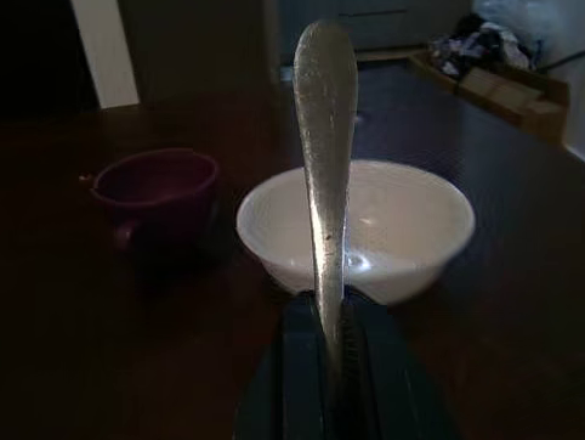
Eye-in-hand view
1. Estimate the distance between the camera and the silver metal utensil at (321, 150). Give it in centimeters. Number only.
11.4
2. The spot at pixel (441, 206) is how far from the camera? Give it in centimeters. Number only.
35.3
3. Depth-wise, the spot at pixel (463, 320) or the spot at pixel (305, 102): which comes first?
spot at pixel (305, 102)
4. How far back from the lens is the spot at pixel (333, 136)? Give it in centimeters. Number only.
11.5
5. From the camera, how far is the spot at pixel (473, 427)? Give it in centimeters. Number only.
23.9
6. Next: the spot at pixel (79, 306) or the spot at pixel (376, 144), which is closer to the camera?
spot at pixel (79, 306)
